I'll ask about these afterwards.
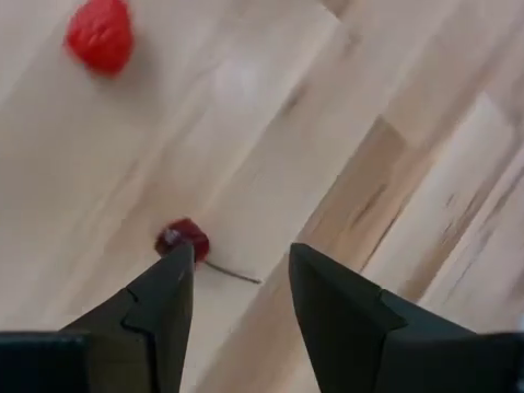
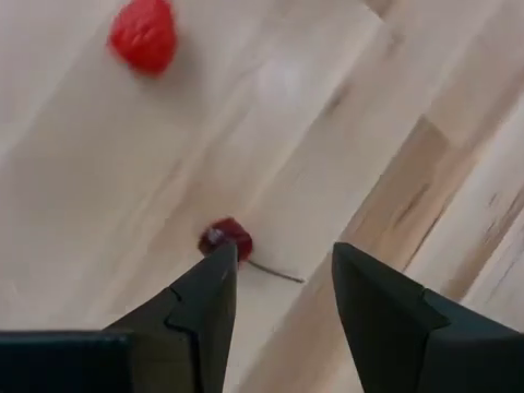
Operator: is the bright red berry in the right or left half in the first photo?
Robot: Left.
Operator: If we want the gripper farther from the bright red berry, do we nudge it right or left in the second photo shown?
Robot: Right.
